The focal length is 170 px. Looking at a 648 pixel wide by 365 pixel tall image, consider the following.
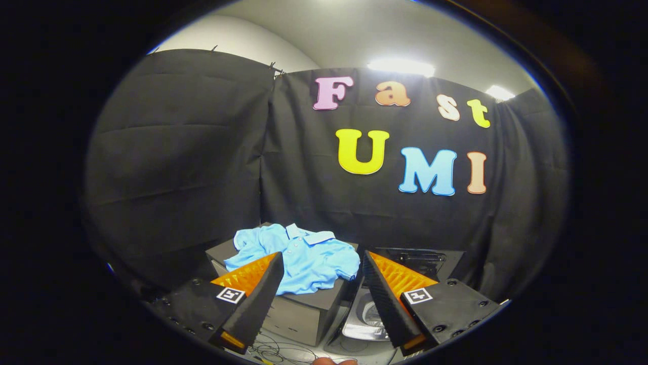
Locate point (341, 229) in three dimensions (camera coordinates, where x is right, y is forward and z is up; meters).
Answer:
(0.083, 1.031, -0.297)

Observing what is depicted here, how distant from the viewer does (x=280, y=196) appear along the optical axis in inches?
40.35

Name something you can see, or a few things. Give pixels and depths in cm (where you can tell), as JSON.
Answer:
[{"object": "light blue polo shirt", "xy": [298, 256], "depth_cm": 39.2}, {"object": "washing machine", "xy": [420, 261], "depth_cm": 43.2}, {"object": "person", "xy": [326, 361]}, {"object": "dark box", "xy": [304, 312], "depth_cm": 24.1}]

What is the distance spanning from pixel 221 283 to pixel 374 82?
4.211 ft

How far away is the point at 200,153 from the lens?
25.77 inches

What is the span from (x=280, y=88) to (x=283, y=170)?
2.262ft

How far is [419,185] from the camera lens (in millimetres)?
873

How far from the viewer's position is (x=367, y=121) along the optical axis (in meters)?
0.944

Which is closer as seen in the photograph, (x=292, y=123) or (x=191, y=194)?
(x=191, y=194)

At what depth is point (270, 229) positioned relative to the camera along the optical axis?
0.516m

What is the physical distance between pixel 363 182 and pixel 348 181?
0.304ft

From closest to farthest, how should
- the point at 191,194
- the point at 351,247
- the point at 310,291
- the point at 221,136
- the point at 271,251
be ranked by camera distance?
the point at 310,291 → the point at 271,251 → the point at 351,247 → the point at 191,194 → the point at 221,136

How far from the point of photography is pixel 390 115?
35.44 inches

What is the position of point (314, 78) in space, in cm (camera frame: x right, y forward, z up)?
(-10.5, 94.6, 92.0)

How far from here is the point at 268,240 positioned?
437 mm

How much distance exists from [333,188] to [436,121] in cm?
84.4

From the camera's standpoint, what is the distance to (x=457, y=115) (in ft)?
2.450
